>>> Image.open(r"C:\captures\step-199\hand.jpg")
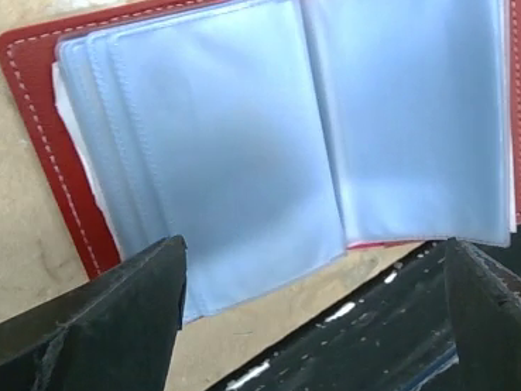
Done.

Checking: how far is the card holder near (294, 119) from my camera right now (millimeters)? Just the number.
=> 173
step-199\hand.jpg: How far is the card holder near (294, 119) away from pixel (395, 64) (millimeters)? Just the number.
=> 36
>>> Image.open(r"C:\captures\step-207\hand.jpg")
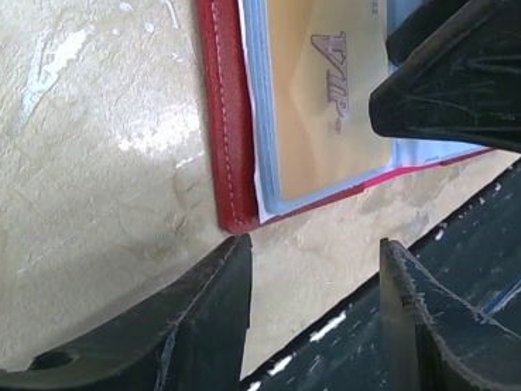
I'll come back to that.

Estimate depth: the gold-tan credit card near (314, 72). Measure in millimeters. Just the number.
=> 174
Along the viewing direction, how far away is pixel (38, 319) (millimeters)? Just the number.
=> 152
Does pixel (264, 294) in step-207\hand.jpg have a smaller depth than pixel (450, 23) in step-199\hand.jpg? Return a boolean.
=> False
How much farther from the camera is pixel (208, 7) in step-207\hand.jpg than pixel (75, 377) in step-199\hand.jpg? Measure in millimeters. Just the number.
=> 61
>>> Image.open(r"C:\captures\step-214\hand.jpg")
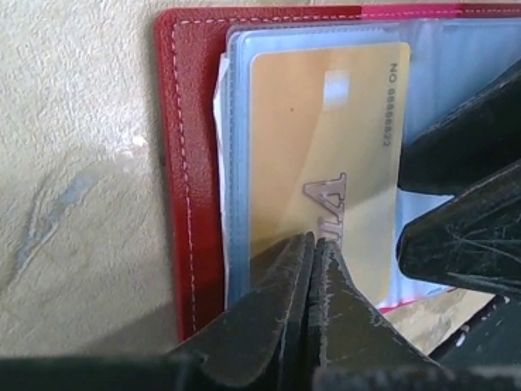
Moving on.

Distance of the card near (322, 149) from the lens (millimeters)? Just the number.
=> 149
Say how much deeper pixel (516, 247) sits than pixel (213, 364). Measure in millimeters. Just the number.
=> 48
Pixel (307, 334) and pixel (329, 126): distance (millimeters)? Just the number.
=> 72
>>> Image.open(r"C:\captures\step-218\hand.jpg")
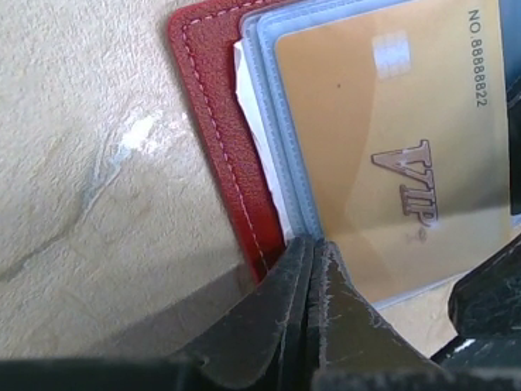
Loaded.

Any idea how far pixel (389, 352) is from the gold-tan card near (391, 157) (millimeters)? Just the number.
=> 70
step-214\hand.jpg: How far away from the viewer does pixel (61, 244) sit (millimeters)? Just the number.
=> 125
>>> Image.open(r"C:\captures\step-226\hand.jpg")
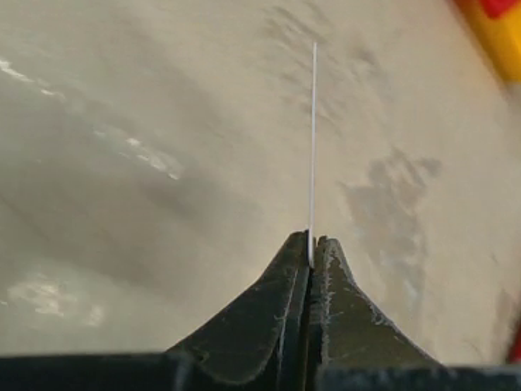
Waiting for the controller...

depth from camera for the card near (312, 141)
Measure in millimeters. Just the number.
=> 275
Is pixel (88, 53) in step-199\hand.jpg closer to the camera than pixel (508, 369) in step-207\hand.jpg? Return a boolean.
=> False
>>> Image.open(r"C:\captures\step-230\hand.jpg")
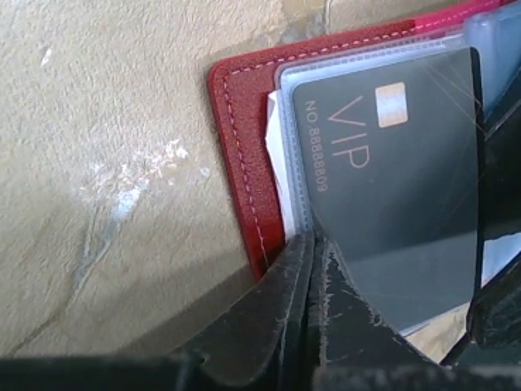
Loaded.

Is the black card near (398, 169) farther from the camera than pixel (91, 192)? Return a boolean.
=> True
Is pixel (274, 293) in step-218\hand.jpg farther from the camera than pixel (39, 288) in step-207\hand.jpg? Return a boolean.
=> False
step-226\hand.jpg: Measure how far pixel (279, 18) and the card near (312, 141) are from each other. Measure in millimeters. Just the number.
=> 62
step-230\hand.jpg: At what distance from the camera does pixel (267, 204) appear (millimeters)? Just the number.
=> 141
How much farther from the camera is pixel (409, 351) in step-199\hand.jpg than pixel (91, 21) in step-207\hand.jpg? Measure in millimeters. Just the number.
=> 104
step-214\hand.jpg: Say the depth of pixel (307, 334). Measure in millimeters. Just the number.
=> 89
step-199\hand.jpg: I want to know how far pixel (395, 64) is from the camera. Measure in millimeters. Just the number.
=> 167
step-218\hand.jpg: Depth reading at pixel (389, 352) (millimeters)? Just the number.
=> 77
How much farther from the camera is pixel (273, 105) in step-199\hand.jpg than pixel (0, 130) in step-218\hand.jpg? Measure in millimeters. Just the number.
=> 58
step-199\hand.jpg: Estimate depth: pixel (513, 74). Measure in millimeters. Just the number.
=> 156
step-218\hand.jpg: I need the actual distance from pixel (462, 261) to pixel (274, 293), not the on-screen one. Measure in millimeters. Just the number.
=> 78
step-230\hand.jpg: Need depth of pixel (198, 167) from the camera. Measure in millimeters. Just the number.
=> 131
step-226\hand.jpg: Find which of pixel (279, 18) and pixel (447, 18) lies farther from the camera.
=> pixel (447, 18)
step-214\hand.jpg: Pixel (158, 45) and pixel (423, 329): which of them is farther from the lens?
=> pixel (423, 329)
